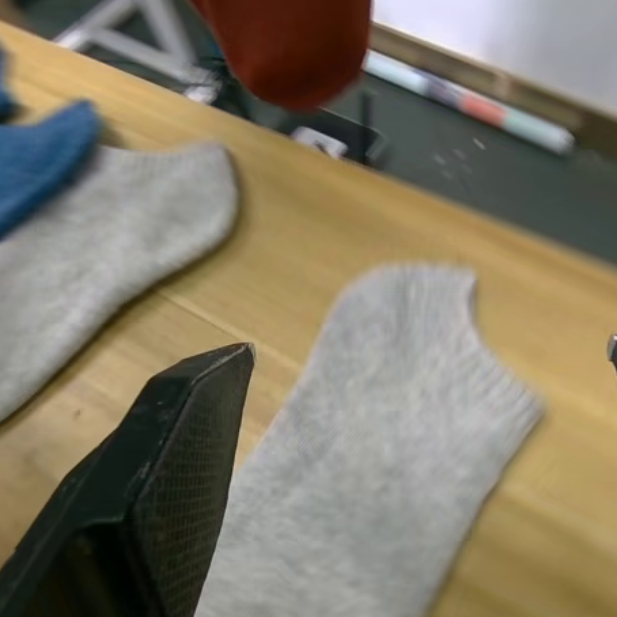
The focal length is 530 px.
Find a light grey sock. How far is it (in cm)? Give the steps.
Pixel: (355, 499)
Endpoints: (277, 417), (469, 528)
Span in pixels = √((469 − 277)² + (528 − 417)²) = 222 px
Actual span ≈ 7.9 cm
Distance from the camera = focal length × actual span ÷ span in pixels = 530 × 7.9 ÷ 222 = 18.9 cm
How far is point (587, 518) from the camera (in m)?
0.174
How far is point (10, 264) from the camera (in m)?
0.234
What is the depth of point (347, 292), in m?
0.221
